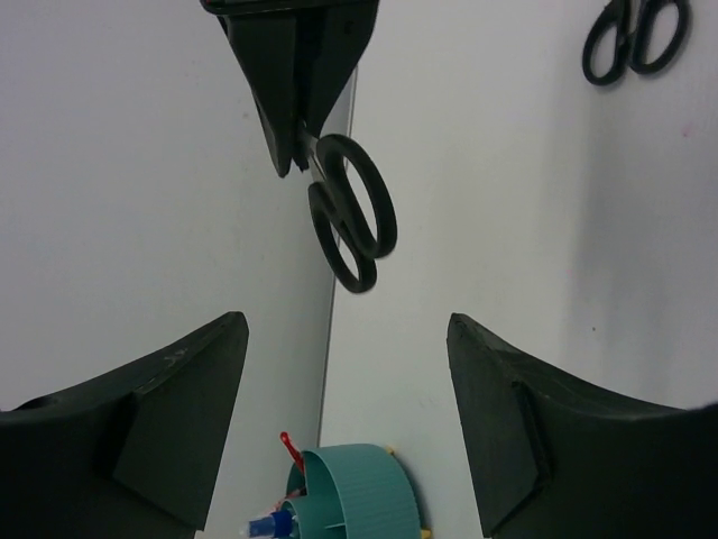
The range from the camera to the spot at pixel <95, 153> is 54.1 centimeters.
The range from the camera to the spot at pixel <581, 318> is 30.1 centimeters.
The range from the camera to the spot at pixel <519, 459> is 8.4 centimeters.
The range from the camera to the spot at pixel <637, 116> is 27.8 centimeters.
